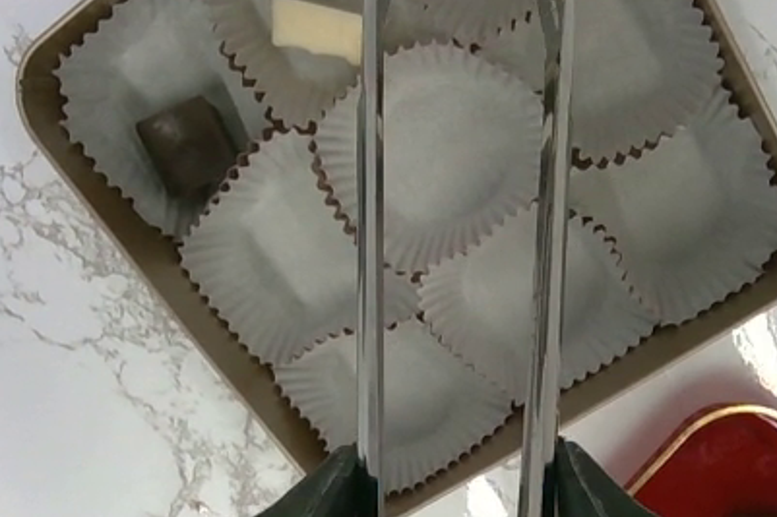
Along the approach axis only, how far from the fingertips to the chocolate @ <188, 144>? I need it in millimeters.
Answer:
137 millimeters from the fingertips.
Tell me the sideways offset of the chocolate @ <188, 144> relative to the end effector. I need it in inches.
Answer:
From here, 3.6 inches to the left.
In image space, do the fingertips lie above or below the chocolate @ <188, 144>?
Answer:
In the picture, the fingertips are below the chocolate @ <188, 144>.
